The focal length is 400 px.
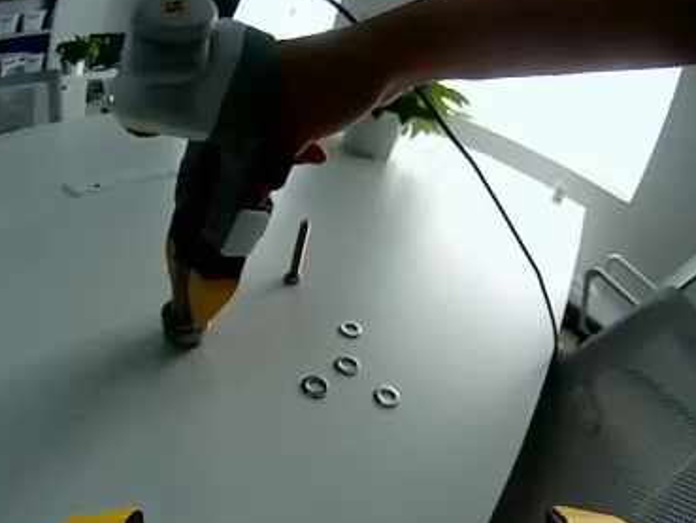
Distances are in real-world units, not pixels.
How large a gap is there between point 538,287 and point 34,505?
0.628m

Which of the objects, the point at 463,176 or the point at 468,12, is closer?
the point at 468,12

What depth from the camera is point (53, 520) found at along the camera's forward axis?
0.125 m

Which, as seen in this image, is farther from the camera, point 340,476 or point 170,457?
point 340,476

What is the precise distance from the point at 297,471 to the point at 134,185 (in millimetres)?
468

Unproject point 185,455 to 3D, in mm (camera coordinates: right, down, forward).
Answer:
(-90, 104, 187)

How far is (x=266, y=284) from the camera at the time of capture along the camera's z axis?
362mm

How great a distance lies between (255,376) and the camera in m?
0.257

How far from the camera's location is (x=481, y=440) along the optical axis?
257 mm

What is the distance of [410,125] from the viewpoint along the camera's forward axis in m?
0.967

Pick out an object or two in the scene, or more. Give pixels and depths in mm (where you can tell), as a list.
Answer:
- white mesh chair [651,393]
- bolt [176,331]: 255 mm

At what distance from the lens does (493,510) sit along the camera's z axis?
20.5 cm

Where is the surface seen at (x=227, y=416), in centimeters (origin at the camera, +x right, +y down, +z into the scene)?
(-7.4, 9.2, 22.1)

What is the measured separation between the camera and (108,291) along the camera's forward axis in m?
0.293

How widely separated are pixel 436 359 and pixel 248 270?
193 mm

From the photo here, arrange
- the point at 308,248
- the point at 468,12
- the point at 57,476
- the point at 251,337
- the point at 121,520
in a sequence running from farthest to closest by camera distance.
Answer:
the point at 308,248 → the point at 251,337 → the point at 468,12 → the point at 57,476 → the point at 121,520

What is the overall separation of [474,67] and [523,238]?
2.064 feet

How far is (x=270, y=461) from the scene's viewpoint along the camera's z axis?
0.201m
